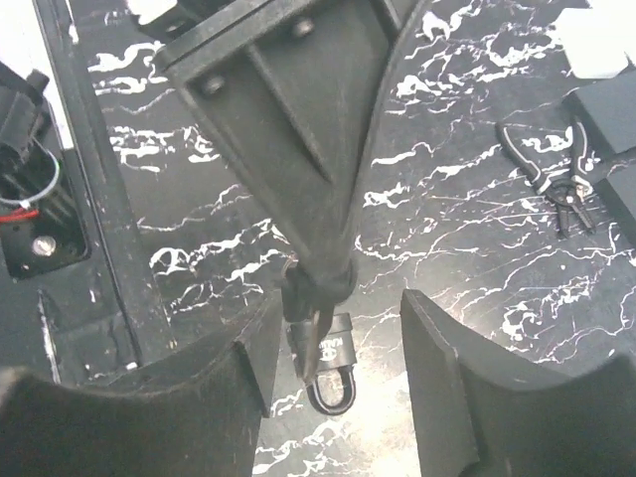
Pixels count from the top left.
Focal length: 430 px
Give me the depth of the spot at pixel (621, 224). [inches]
About 19.3 in from the camera.
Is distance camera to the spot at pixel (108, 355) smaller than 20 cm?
No.
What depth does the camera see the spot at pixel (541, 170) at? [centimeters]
Somewhere near 50.3 cm.
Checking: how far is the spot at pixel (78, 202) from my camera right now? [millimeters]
The depth is 453 mm.
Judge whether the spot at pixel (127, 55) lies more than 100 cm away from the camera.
No.
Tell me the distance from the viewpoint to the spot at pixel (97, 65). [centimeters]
Looks like 51.0 cm.
